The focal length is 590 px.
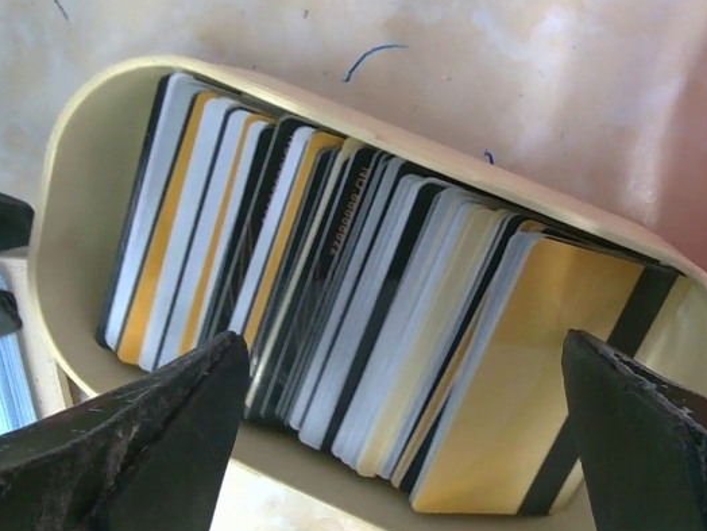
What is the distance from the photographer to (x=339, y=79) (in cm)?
18.2

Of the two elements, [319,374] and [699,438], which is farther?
[319,374]

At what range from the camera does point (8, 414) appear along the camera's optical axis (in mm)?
238

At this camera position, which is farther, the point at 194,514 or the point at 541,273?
the point at 541,273

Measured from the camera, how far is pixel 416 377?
0.508 ft

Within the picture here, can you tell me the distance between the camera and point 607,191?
0.166 metres

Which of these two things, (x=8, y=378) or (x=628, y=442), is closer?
(x=628, y=442)

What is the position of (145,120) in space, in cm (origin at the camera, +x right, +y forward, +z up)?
(-5.9, 17.4, 4.1)

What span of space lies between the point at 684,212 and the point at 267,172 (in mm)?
119

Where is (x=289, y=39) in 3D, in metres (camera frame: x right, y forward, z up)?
(-0.019, 0.183, 0.070)

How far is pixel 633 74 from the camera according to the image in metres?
0.157

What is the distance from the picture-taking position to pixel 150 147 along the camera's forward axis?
0.161 m

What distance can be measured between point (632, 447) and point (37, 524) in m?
0.089

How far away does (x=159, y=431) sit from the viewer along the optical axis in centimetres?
10.0

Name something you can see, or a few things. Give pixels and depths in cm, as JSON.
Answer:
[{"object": "oval tan dish", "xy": [70, 204], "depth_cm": 17.4}, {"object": "credit cards", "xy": [360, 311], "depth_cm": 15.4}]

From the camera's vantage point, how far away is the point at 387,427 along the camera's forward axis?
6.33 inches

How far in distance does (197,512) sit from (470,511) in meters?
0.085

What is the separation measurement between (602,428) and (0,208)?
0.163 metres
